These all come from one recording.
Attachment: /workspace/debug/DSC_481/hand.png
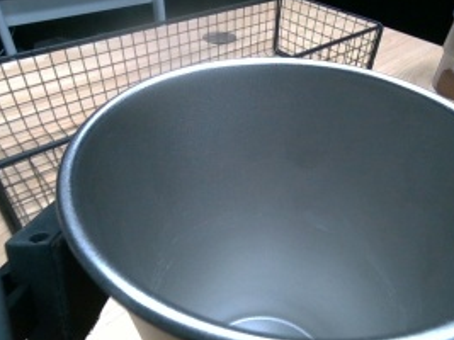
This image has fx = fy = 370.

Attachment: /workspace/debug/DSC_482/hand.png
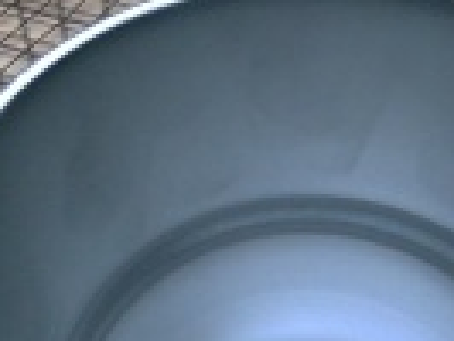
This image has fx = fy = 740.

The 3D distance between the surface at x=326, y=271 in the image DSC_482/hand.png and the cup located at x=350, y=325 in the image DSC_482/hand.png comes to one centimetre.
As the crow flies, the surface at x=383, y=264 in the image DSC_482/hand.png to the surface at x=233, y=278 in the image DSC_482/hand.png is two centimetres.
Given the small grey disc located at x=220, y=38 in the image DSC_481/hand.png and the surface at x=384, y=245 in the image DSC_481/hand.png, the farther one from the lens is the small grey disc located at x=220, y=38 in the image DSC_481/hand.png.
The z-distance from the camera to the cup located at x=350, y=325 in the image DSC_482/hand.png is twelve centimetres.
